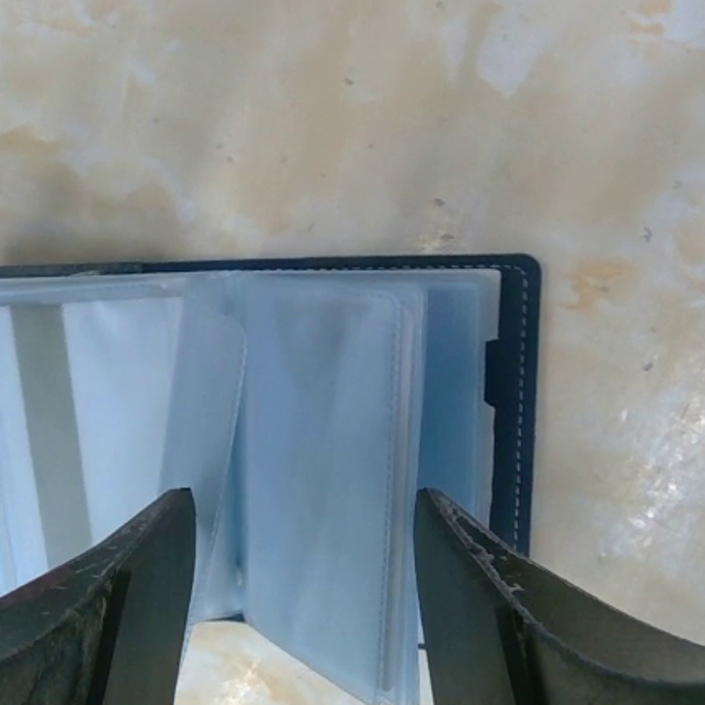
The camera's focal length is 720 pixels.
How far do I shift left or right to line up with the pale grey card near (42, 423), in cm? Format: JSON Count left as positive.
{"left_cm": 6.7}
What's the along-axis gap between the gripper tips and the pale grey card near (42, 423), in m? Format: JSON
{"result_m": 0.033}
